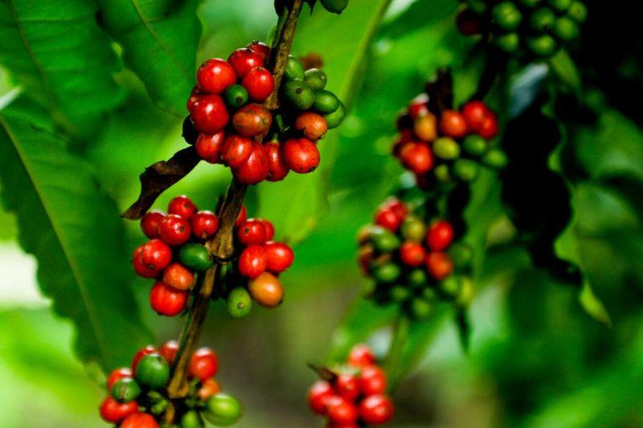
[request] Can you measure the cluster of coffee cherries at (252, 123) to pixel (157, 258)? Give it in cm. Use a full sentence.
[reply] Pixel (157, 258) lies at a distance from the cluster of coffee cherries at (252, 123) of about 7 centimetres.
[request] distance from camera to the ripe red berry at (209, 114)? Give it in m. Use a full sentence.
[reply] Measured from the camera, the ripe red berry at (209, 114) is 0.38 metres away.
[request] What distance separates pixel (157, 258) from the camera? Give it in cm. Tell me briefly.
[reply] The range from the camera to pixel (157, 258) is 40 centimetres.
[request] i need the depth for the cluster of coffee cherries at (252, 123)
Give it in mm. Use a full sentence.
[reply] Along the camera's viewing axis, the cluster of coffee cherries at (252, 123) is 373 millimetres out.
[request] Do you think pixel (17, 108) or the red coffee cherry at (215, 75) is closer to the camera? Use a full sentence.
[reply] Between pixel (17, 108) and the red coffee cherry at (215, 75), the one more in the foreground is the red coffee cherry at (215, 75).
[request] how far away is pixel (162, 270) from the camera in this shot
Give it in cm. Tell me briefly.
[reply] The camera sees pixel (162, 270) at a depth of 41 centimetres.
